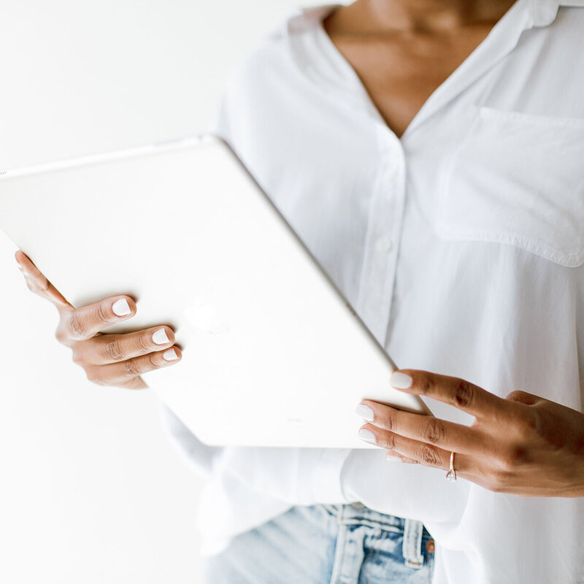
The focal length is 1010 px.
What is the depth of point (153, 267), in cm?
82.6
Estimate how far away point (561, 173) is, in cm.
95.0
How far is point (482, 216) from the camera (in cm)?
95.2
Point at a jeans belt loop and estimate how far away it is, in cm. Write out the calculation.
Position in the image: (413, 544)
Opposite edges: (412, 519), (415, 568)
Apparent span = √((415 − 412)² + (568 − 519)²) = 49 px
True span ≈ 4.8 cm
Distance from the camera = focal length × true span ÷ apparent span = 1010 × 4.8 ÷ 49 = 98.9 cm
